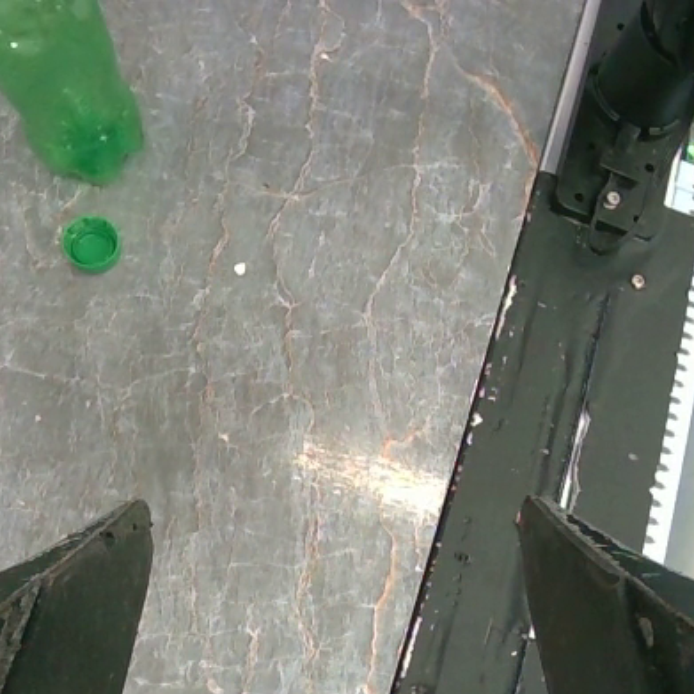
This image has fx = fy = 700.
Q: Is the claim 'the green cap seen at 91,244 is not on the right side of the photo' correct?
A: yes
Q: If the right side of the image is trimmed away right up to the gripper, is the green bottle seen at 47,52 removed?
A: no
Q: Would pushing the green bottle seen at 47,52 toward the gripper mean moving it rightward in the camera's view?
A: yes
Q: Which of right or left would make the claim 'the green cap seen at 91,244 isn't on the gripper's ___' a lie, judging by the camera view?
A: left
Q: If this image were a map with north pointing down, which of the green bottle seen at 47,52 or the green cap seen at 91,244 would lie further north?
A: the green cap
